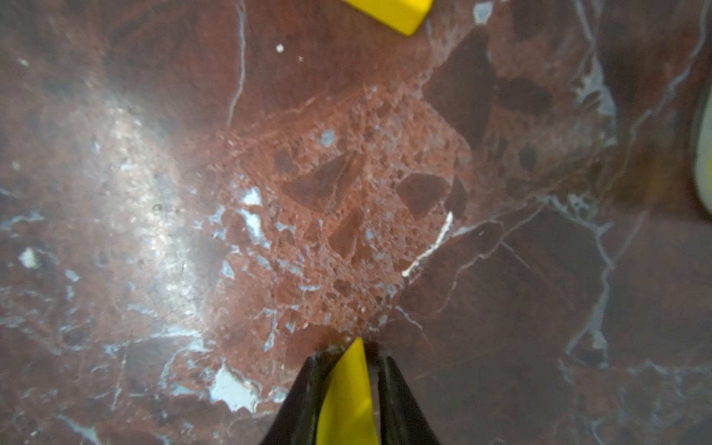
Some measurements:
The yellow block at pixel [401, 14] lies to the gripper's right.
